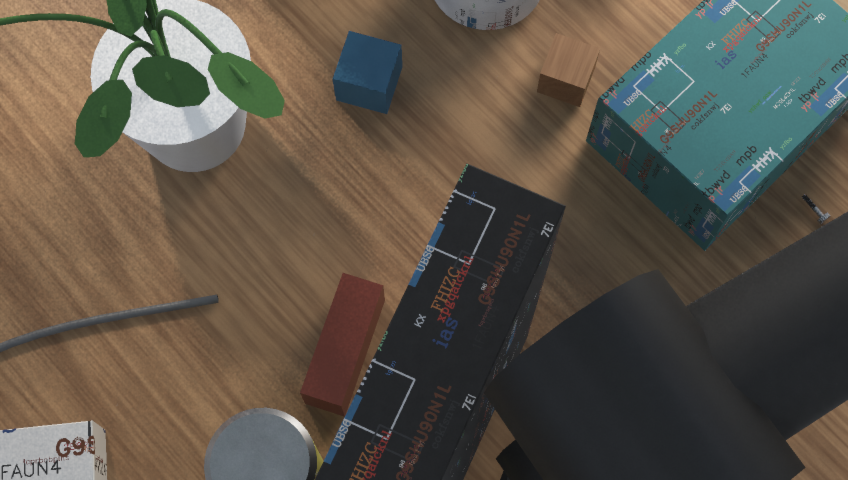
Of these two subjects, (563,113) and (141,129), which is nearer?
(141,129)

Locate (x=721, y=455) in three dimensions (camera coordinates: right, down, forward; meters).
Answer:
(0.105, 0.076, 0.489)

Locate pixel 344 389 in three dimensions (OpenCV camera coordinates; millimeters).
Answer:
(-52, 97, 902)

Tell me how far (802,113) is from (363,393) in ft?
1.353

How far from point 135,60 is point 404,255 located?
22.6 centimetres

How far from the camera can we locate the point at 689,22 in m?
0.936

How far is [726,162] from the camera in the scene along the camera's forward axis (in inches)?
35.66

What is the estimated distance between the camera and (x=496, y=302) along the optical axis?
667mm

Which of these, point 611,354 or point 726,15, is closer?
point 611,354

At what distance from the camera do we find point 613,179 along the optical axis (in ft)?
3.236

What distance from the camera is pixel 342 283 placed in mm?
923

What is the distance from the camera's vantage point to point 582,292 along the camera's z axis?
3.156 feet

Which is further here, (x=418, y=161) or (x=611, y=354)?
(x=418, y=161)

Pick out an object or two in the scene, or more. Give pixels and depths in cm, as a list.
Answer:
- block [568, 70]: 97.5 cm

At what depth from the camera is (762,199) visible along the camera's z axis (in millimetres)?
982

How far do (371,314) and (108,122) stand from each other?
0.237 meters

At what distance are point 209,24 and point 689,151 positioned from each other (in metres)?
0.327

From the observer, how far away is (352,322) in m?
0.916
